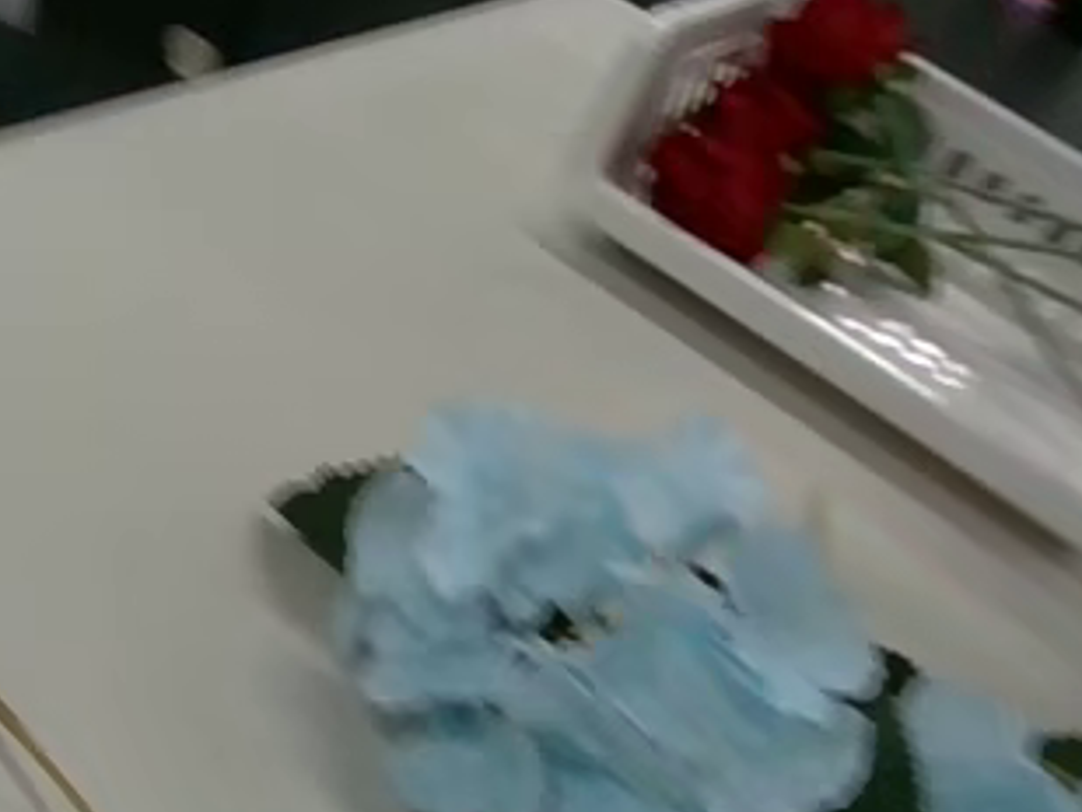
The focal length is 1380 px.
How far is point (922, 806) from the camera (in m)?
0.393
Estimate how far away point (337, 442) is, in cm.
53.0
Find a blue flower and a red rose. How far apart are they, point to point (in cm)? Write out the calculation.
Blue flower: at (632, 687), depth ≈ 37.2 cm
Red rose: at (842, 33), depth ≈ 75.4 cm
Gap in the image plane ≈ 34.1 cm
Depth gap = 75.4 - 37.2 = 38.2 cm
Total distance = √(gap in the image plane² + depth gap²) = √(34.1² + 38.2²) = 51.2 cm
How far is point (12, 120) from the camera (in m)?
2.096
